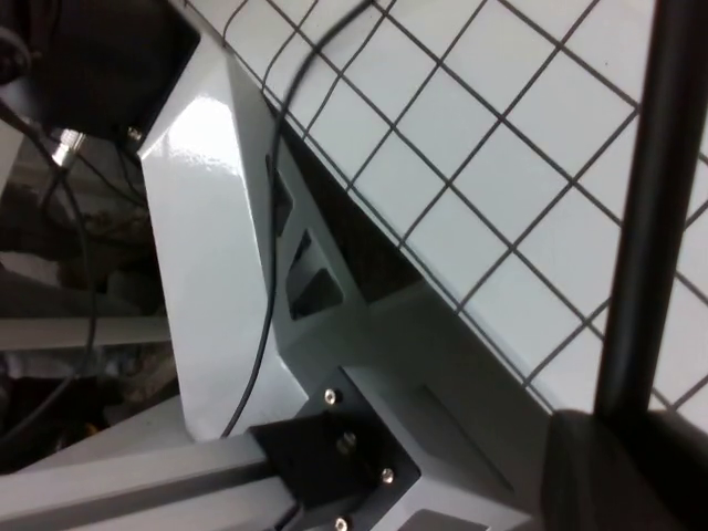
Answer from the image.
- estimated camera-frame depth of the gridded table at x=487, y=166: 13 inches
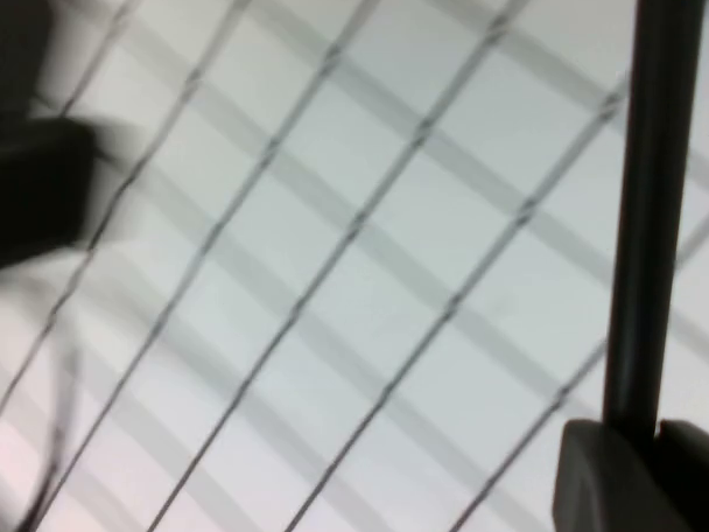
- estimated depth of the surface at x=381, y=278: 10 inches
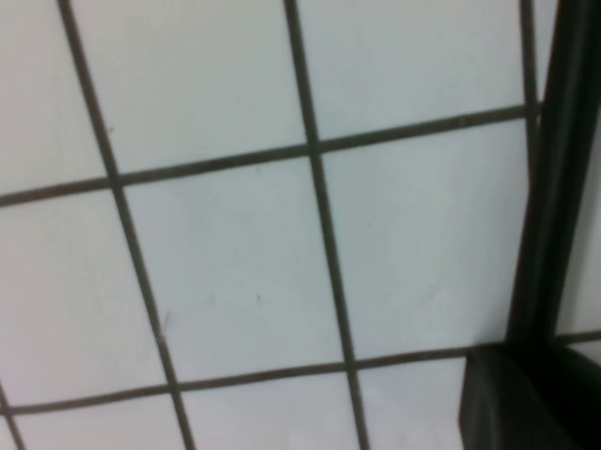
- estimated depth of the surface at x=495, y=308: 5 inches
